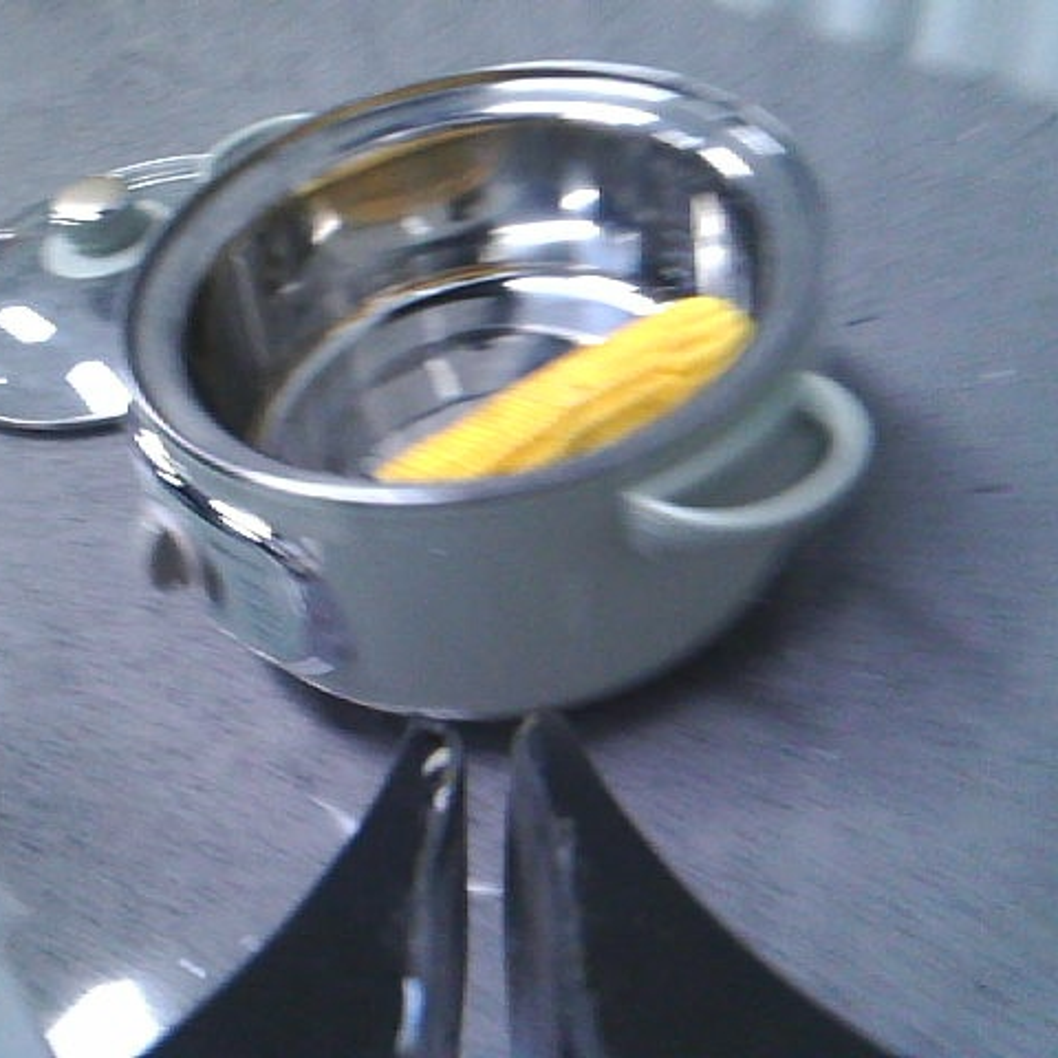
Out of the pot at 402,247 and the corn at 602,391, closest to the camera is the corn.
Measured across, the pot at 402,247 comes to 20.7 centimetres.
